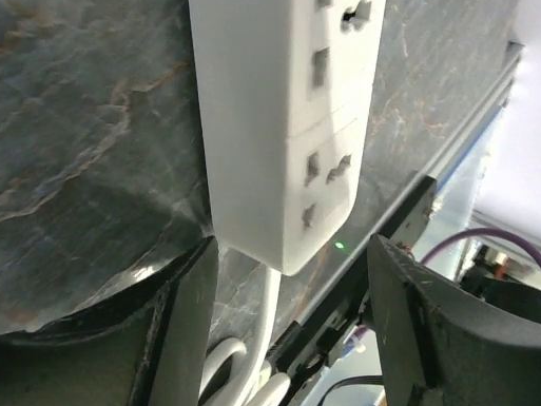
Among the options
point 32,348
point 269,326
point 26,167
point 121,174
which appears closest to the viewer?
point 32,348

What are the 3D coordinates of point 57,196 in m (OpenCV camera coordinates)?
(-0.052, -0.002, 0.104)

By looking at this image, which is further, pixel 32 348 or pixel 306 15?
pixel 306 15

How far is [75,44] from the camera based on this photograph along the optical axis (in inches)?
3.55

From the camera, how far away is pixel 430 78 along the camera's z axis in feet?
0.843

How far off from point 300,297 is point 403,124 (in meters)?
0.126

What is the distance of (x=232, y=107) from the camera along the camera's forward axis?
11.1 centimetres

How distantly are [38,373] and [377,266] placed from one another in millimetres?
96

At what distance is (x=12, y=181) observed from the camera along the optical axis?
0.308ft

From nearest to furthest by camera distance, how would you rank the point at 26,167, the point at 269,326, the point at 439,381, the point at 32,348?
the point at 32,348 < the point at 439,381 < the point at 26,167 < the point at 269,326

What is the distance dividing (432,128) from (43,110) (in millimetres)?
277

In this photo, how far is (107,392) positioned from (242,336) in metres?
0.155

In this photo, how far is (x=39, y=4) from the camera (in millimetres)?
82

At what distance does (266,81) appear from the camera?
99mm

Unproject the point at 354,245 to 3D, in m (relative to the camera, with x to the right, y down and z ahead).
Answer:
(0.059, 0.029, 0.286)

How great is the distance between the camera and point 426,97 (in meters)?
0.267

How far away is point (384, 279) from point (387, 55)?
12.9 centimetres

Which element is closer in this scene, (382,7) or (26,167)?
(26,167)

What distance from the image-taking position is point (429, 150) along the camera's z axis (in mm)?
323

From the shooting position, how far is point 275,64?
3.75 inches

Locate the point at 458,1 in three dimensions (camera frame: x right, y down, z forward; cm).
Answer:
(11.3, -12.1, 23.7)

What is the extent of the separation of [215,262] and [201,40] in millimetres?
71

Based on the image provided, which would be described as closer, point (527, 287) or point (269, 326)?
point (269, 326)
